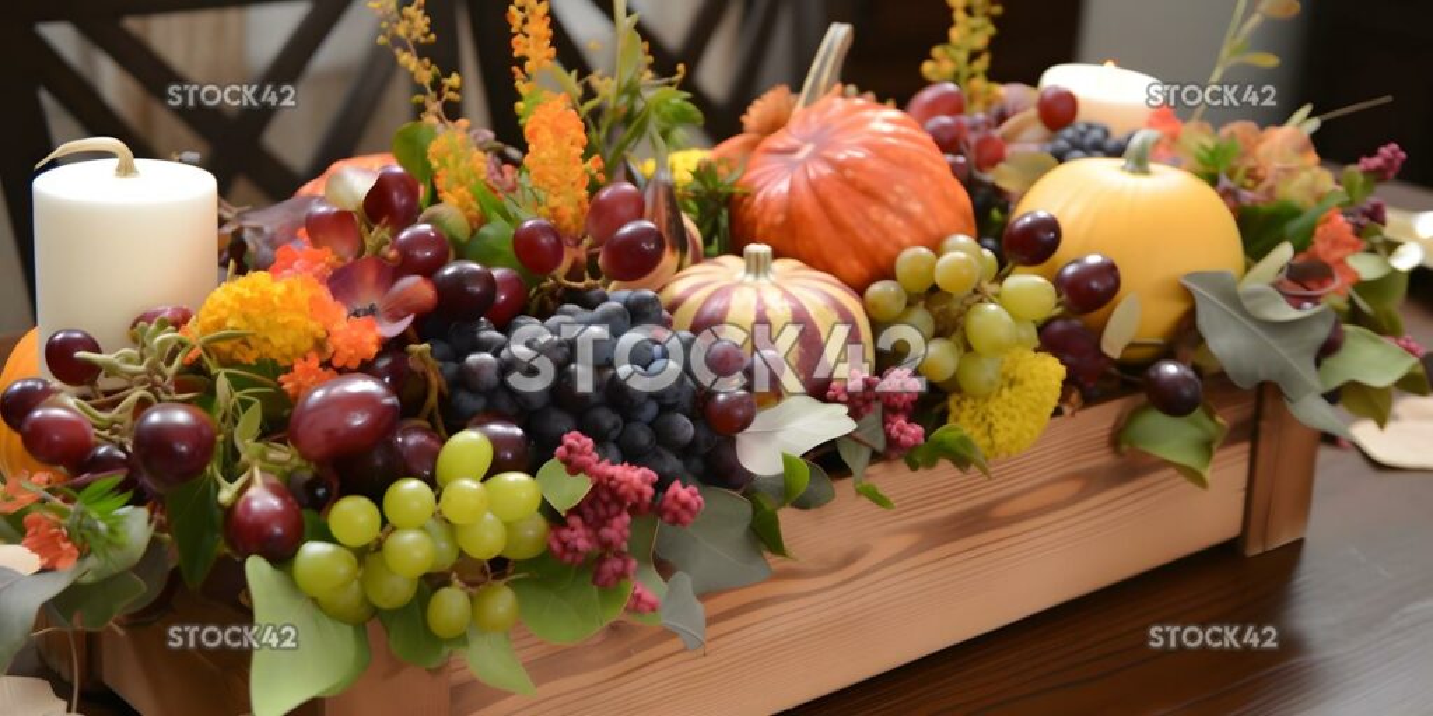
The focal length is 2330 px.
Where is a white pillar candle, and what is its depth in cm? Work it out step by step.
Position in the image: (121, 241)
Endpoints: (38, 309), (206, 172)
Apparent span = sqrt((206 - 38)^2 + (309 - 172)^2) = 217 px
Physical span ≈ 9.0 cm
Depth = focal length * physical span / apparent span = 2330 * 9.0 / 217 = 96.6 cm
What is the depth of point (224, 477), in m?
0.888
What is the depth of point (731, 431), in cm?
94.6
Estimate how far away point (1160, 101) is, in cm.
129.3
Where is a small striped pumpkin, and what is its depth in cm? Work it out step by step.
Position in the image: (774, 308)
Endpoints: (675, 277), (871, 340)
Apparent span = sqrt((871 - 675)^2 + (340 - 277)^2) = 206 px
Physical span ≈ 9.4 cm
Depth = focal length * physical span / apparent span = 2330 * 9.4 / 206 = 106.3 cm
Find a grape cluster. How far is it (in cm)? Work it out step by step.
Position in the image: (596, 381)
Endpoints: (430, 347), (754, 416)
Apparent span = sqrt((754 - 430)^2 + (416 - 347)^2) = 331 px
Physical span ≈ 13.2 cm
Depth = focal length * physical span / apparent span = 2330 * 13.2 / 331 = 92.9 cm
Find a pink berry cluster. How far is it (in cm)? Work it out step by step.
Position in the image: (613, 515)
Endpoints: (587, 435), (636, 610)
Apparent span = sqrt((636 - 587)^2 + (610 - 435)^2) = 182 px
Physical span ≈ 7.0 cm
Depth = focal length * physical span / apparent span = 2330 * 7.0 / 182 = 89.6 cm
